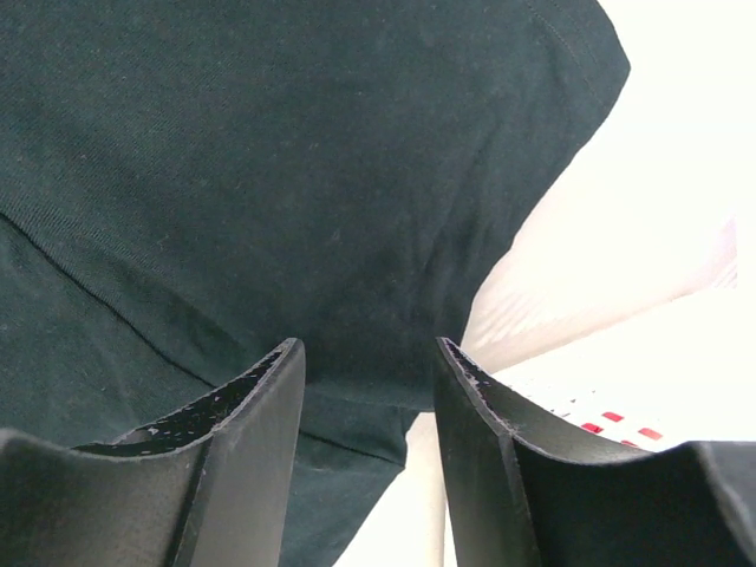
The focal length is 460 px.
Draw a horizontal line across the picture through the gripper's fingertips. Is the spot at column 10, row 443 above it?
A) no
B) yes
A
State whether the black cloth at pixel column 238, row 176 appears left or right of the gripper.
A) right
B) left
B
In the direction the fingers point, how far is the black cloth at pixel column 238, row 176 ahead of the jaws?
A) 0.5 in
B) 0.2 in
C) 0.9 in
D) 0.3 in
C
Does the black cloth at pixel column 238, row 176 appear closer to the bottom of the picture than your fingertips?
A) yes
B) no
B
